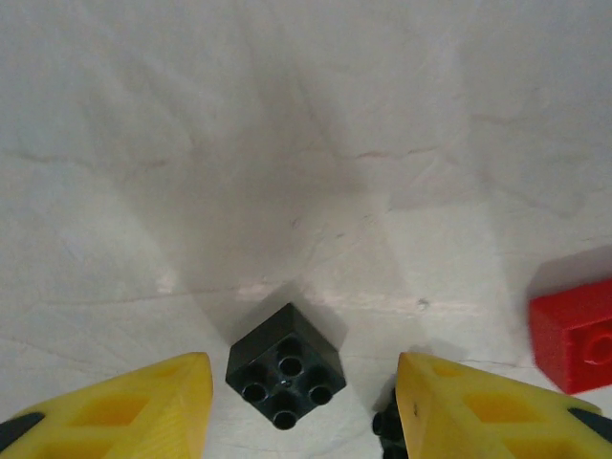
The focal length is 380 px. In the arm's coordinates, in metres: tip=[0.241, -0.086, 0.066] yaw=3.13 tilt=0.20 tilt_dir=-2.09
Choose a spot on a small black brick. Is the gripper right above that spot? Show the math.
Small black brick: at (283, 367)
Where the gripper would land: (289, 288)
Gap right in the image: about -0.004 m
Gap up in the image: about -0.021 m
Image right, in the arm's axes = (cos(yaw), sin(yaw)) = (cos(3.13), sin(3.13)) = (-1.000, 0.012)
Image up, in the arm's axes = (-sin(yaw), cos(yaw)) = (-0.012, -1.000)
Move = gap right * image right + gap up * image up = -0.004 * (-1.000, 0.012) + (-0.021) * (-0.012, -1.000) = (0.004, 0.021) m
New position = tip + move = (0.241, -0.086) + (0.004, 0.021) = (0.245, -0.065) m
Distance to move = sqrt(0.004^2 + 0.021^2) = 0.021 m
Lined up (within 0.02 m)? 0.021 >= 0.02, so no
